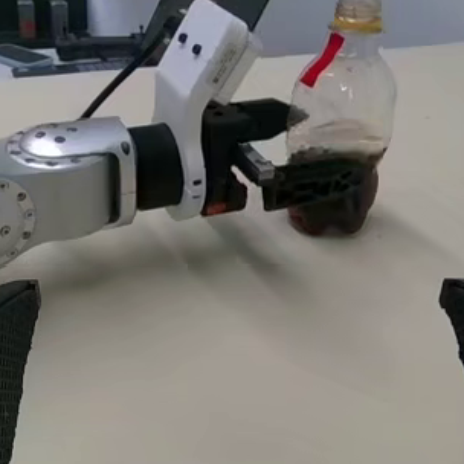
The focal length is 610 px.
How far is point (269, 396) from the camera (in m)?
0.301
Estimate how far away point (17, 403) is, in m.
0.091
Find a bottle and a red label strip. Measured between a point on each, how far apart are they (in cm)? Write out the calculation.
Bottle: at (342, 115), depth: about 36.4 cm
Red label strip: at (335, 43), depth: about 35.5 cm
Offset across the image: about 4.1 cm
Depth offset = 36.4 - 35.5 = 0.9 cm
Straight-line distance = sqrt(offset across the image^2 + depth offset^2) = sqrt(4.1^2 + 0.9^2) = 4.2 cm
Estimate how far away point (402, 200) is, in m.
0.466
